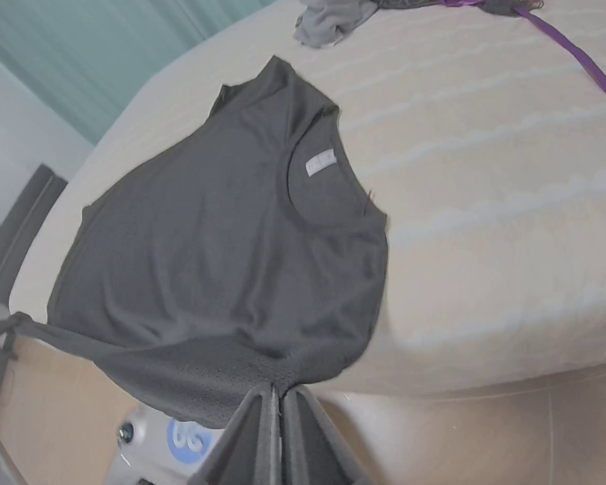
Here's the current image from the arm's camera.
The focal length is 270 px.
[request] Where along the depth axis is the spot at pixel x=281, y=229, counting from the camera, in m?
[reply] ~0.243 metres
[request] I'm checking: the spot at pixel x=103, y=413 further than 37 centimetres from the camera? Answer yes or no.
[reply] yes
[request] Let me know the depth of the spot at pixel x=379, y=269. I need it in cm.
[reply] ~18.8 centimetres
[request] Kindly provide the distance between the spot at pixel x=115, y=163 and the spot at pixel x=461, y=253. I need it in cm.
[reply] ~80.3 centimetres
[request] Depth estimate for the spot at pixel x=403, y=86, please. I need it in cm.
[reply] ~28.3 centimetres
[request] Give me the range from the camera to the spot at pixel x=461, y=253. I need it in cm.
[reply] ~17.1 centimetres
